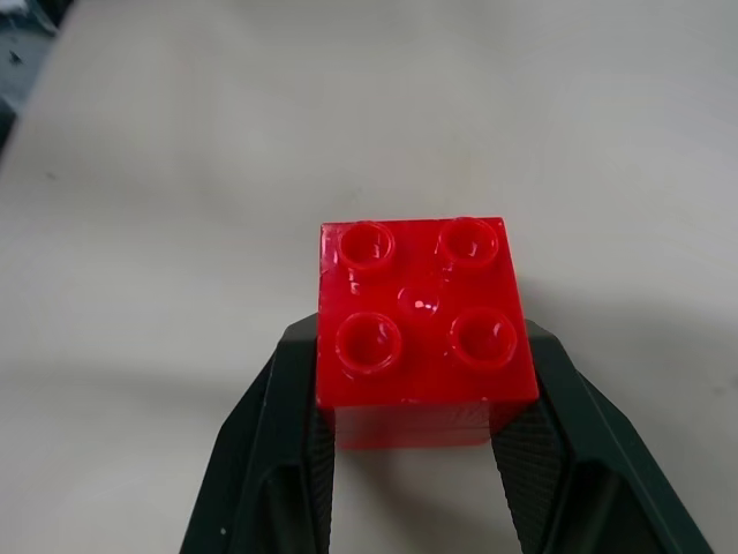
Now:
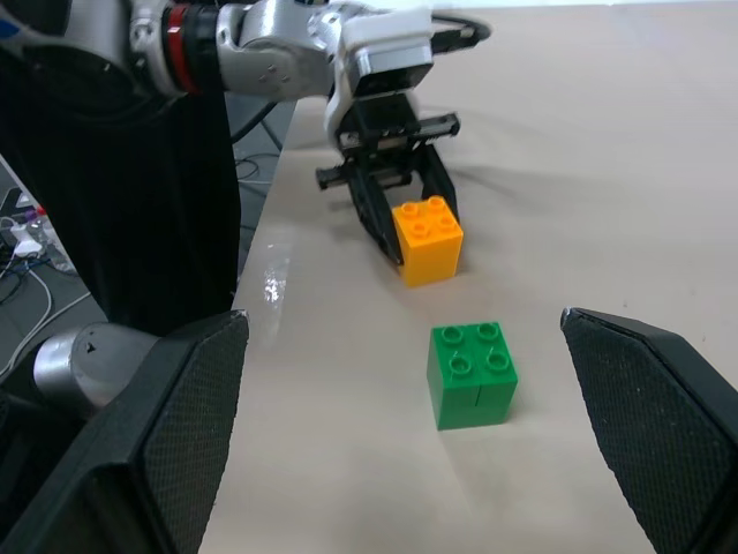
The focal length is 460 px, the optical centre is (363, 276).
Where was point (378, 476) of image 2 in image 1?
[276, 146]
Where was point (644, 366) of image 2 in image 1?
on the gripper
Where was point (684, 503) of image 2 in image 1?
on the gripper
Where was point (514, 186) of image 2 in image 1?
out of view
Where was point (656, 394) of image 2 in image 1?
on the gripper
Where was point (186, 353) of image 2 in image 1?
on the gripper
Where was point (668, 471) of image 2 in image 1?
on the gripper
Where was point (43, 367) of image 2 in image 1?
out of view
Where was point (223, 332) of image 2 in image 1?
on the gripper
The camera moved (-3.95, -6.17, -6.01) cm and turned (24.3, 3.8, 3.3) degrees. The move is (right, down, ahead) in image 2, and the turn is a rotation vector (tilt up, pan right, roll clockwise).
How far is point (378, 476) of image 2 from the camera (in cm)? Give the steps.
Match in image 1: (276, 146)
Lens distortion: small
Corrected for the turn = (276, 146) rotated by (-24.3, -3.8, -3.3) degrees = (244, 351)
Parallax in x = 244 - 378 = -134 px
Pixels from centre = 244 - 363 = -119 px
Depth = (focal length * move right - pixels from centre * move ahead) / parallax = (460 * (-3.95) - (-119) * (-6.01)) / (-134) = (-1817 - 715.19) / (-134) = -2532.19 / (-134) = 18.9 cm
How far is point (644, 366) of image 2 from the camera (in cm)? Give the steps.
Match in image 1: it moves with the camera, so can't triangulate
Depth ~ 7.4 cm
